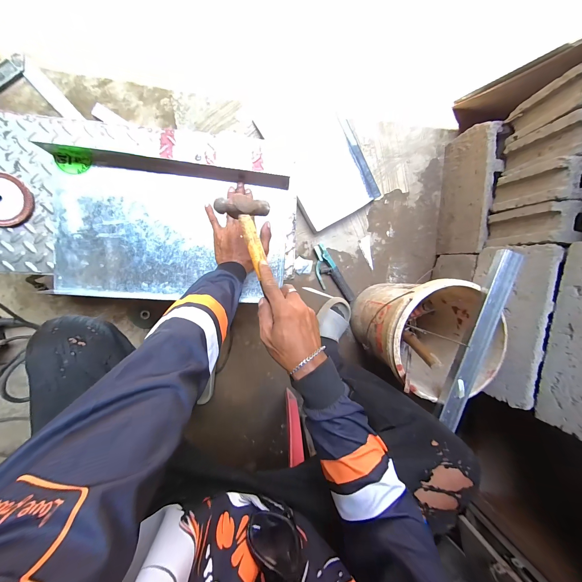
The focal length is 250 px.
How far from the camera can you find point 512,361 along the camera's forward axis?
2.042 ft

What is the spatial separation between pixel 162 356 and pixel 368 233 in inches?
32.22

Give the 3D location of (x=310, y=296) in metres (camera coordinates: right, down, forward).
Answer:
(0.069, 0.020, 0.876)

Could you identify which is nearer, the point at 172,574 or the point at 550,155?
the point at 172,574

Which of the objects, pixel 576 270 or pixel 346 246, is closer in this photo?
pixel 576 270

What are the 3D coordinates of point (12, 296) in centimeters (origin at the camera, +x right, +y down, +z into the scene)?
(-83.6, 1.8, 74.9)

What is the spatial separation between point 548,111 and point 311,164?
0.614 meters

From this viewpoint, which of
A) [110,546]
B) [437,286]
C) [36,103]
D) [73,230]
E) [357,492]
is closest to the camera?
[110,546]

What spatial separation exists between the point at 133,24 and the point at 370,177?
2.882 feet

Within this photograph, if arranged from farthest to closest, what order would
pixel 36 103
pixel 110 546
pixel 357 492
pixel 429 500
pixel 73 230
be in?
pixel 36 103 > pixel 73 230 > pixel 429 500 > pixel 357 492 > pixel 110 546

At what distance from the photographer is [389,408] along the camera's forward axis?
527mm

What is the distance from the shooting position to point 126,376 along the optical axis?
22.4cm

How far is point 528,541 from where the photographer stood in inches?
32.30

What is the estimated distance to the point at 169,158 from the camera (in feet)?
1.667

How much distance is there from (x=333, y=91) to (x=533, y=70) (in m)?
0.539

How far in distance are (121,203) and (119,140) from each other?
0.394 ft

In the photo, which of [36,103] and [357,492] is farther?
[36,103]

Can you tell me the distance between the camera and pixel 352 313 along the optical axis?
0.884m

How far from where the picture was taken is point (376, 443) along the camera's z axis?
0.334 m

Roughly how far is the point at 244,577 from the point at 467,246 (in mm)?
926

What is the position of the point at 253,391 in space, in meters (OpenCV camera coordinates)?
(-0.144, 0.381, 0.945)

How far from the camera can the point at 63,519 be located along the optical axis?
0.135m

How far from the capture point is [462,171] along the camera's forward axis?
2.699ft
